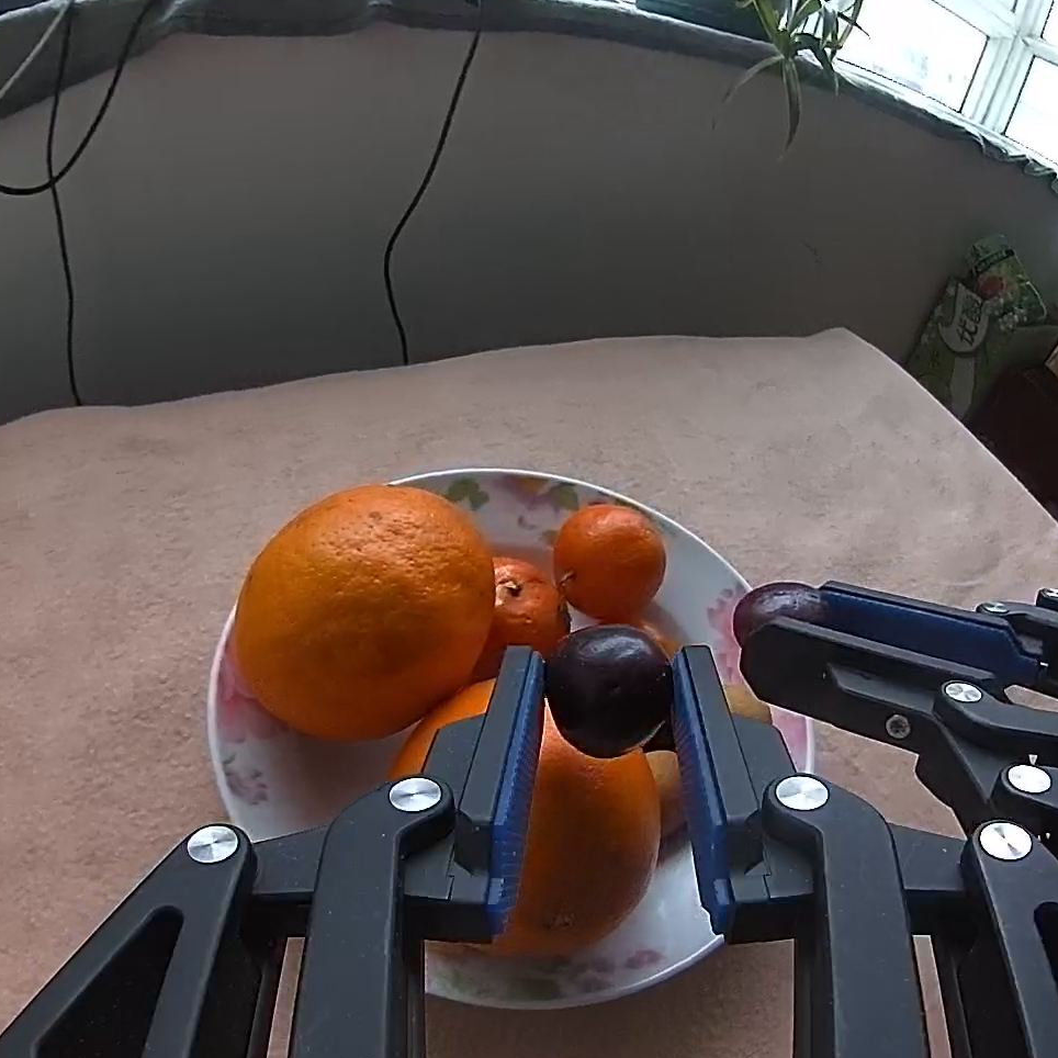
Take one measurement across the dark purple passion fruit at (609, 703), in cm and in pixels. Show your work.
True span ≈ 2.4 cm
Opposite edges: (606, 626), (612, 758)
Apparent span = √((612 − 606)² + (758 − 626)²) = 132 px
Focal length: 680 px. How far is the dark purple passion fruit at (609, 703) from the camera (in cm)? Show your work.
Depth = focal length × true span / apparent span = 680 × 2.4 / 132 = 12.4 cm
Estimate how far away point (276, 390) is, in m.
0.296
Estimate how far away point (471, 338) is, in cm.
49.2
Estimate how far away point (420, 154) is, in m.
0.379
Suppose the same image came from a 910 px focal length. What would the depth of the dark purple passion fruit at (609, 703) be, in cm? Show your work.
Depth = focal length × true span / apparent span = 910 × 2.4 / 132 = 16.5 cm
